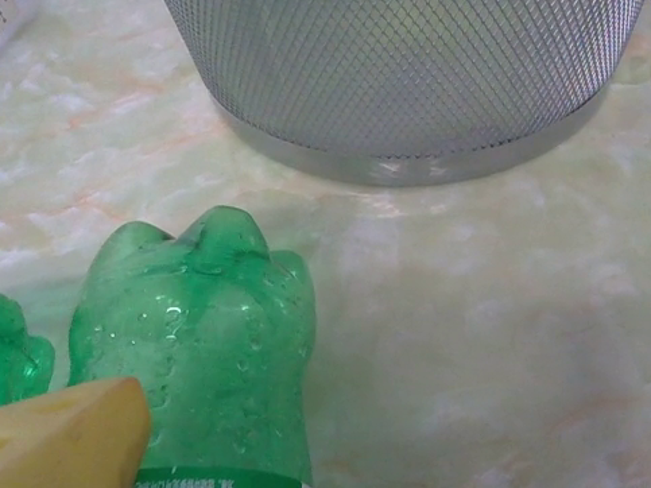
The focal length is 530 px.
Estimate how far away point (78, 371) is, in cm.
11.7
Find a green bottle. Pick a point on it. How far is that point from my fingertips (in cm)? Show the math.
Where the fingertips would meet: at (407, 397), depth ≈ 9.3 cm
Green bottle: at (202, 313), depth ≈ 11.9 cm
Ahead = object depth − fingertip depth = 11.9 − 9.3 = 2.6 cm
Right of the fingertips ≈ -4.6 cm
Down from the fingertips ≈ -0.9 cm
Total distance = √(ahead² + right² + down²) = √(2.6² + (-4.6)² + (-0.9)²) = 5.4 cm
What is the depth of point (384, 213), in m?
0.21
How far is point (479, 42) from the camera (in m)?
0.17
